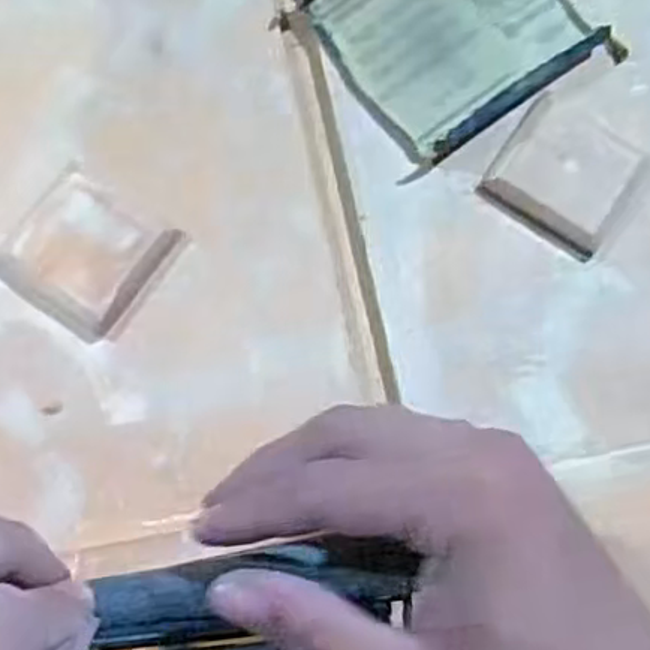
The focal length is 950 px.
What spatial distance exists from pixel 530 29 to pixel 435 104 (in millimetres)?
65

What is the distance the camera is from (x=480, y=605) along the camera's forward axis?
224 mm

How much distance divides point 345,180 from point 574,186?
0.334 ft

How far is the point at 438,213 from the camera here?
436 mm

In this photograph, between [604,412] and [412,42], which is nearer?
[604,412]

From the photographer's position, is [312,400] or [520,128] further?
[520,128]

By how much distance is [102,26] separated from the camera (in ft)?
1.462

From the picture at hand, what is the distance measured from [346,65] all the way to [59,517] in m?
0.243

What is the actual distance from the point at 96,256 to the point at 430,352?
5.86 inches

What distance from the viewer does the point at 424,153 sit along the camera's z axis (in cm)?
44.1

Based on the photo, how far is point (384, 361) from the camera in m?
0.417

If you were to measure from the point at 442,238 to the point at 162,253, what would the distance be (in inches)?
4.88

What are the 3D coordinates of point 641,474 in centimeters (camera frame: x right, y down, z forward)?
(12.9, 6.2, 40.0)

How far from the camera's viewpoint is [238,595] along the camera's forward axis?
0.802 feet

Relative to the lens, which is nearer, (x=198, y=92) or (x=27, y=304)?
(x=27, y=304)

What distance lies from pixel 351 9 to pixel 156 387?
203 millimetres

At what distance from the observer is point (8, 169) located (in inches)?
16.45

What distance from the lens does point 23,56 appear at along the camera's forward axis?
438 mm

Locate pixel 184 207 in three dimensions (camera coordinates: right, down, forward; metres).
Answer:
(-0.062, -0.052, 0.423)

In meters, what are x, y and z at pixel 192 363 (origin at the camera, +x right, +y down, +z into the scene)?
(-0.056, 0.016, 0.402)

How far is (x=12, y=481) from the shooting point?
38.0cm
